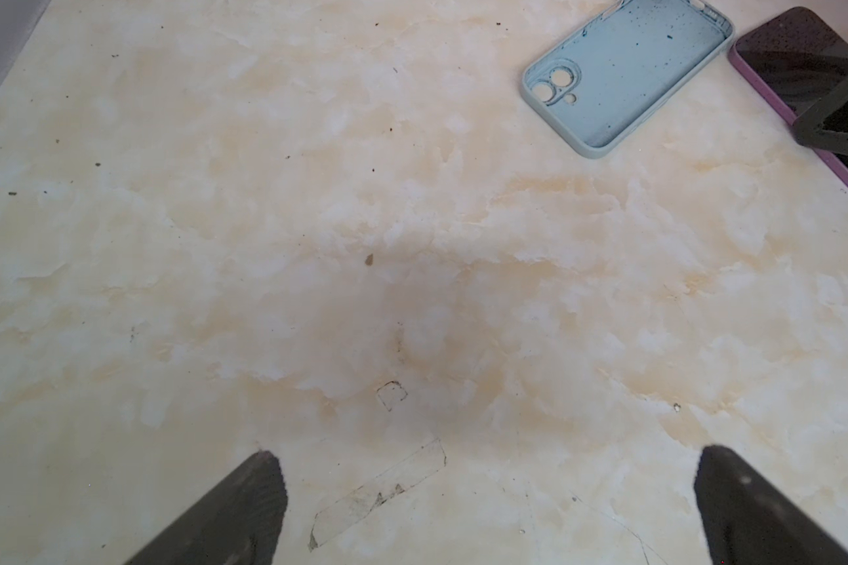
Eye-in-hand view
- Taking the purple phone as reference, does the blue case located at (629, 58) lie to the right or left of it in the picture?
- left
- Which vertical direction in the frame moves the gripper away from the blue case located at (629, 58)?
- down
- Moving the gripper 20 cm ahead, are its fingertips carried past the blue case located at (629, 58)? (yes/no)
- no
